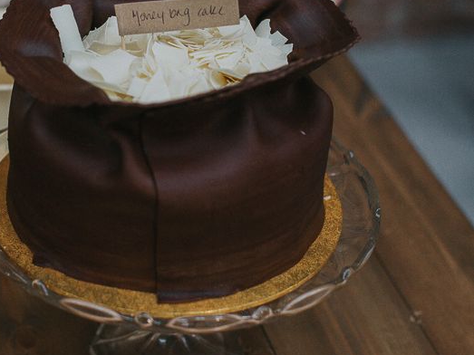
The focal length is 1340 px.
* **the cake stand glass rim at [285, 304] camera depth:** 0.902 m
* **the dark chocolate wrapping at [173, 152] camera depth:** 0.885 m
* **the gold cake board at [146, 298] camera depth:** 0.907 m
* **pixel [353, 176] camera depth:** 1.042 m
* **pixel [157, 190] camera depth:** 0.871 m
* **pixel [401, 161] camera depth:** 1.252 m
